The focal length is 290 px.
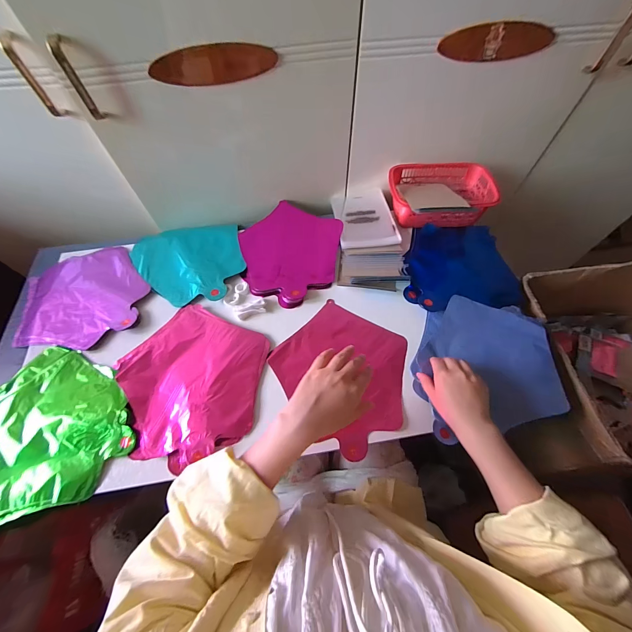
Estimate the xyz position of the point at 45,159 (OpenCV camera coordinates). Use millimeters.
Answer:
(-858, -496, 908)

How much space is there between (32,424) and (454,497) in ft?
3.946

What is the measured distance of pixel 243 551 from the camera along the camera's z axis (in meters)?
0.303

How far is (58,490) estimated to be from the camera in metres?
0.417

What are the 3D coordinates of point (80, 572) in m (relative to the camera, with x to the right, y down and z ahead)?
(-0.606, 0.661, 0.738)

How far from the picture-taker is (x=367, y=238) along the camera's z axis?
62.0 centimetres

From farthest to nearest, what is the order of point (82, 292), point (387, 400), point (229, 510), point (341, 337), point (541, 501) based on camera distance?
point (82, 292) > point (341, 337) > point (387, 400) > point (541, 501) > point (229, 510)

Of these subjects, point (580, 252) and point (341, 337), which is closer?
point (341, 337)

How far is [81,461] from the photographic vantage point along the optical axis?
1.418 ft

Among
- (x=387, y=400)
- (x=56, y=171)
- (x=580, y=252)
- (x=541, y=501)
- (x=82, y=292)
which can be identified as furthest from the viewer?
(x=580, y=252)

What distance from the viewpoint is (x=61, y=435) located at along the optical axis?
0.451 metres

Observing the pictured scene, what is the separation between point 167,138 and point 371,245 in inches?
19.37

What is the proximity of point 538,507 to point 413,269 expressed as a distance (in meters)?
0.415

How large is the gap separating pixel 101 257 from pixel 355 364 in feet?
1.959

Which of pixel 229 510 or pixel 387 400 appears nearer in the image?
pixel 229 510

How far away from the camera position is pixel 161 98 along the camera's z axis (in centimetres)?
56.6

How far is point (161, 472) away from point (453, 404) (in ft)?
1.429

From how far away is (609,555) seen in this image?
0.297 metres

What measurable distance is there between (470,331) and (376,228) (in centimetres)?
28.9

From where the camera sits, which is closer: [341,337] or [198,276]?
[341,337]

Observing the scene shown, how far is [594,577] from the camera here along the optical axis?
0.953ft

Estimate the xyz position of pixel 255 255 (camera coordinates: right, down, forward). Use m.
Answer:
(-0.128, -0.130, 0.611)

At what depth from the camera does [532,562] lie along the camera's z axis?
0.989 feet
